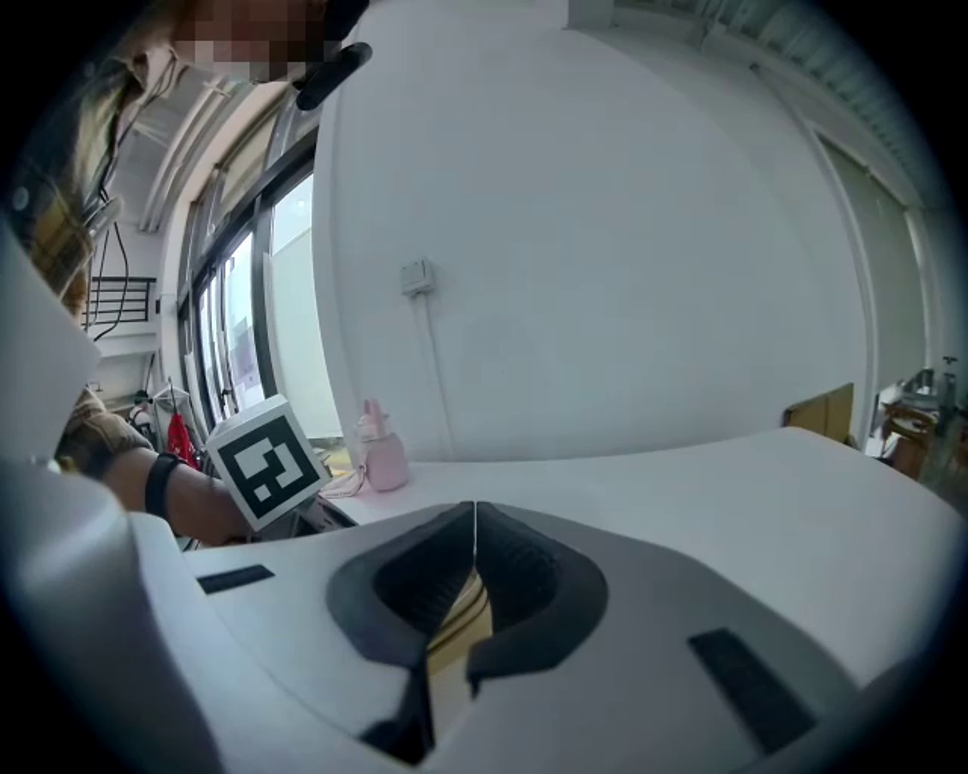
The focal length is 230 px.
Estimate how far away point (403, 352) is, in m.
0.619
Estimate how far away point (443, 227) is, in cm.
54.0
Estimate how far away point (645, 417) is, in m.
0.496
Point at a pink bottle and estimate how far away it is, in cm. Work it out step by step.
Position in the image: (384, 455)
Endpoints: (362, 448), (399, 440)
Size in pixels = sqrt((399 - 362)**2 + (448 - 440)**2) = 38 px
Physical size ~ 8.0 cm
Distance = focal length * physical size / size in pixels = 230 * 8.0 / 38 = 48.4 cm
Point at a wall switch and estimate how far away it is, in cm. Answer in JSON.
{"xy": [415, 275], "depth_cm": 54.8}
